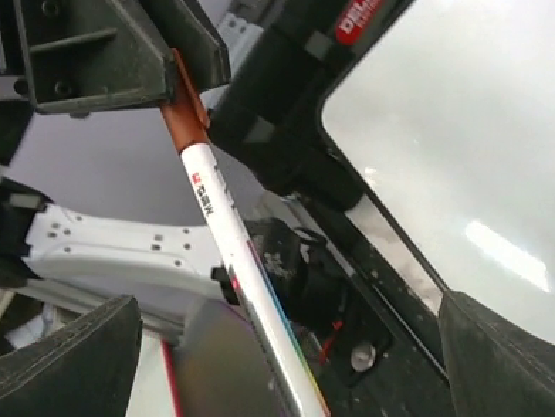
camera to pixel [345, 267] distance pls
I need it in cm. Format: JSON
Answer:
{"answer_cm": 62}
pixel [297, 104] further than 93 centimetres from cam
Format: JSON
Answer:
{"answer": false}
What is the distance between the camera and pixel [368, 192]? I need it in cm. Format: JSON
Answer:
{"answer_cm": 42}
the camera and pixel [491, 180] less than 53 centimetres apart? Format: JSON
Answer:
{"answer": true}
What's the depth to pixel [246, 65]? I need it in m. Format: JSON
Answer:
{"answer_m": 0.55}
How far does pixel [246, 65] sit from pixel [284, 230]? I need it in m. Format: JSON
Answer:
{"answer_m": 0.16}
